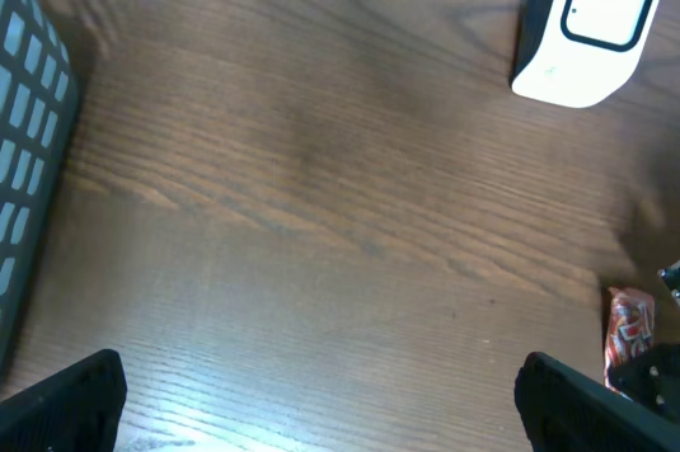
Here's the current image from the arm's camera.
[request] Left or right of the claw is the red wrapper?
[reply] right
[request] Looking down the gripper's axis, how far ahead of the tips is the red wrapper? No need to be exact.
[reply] roughly 23 centimeters
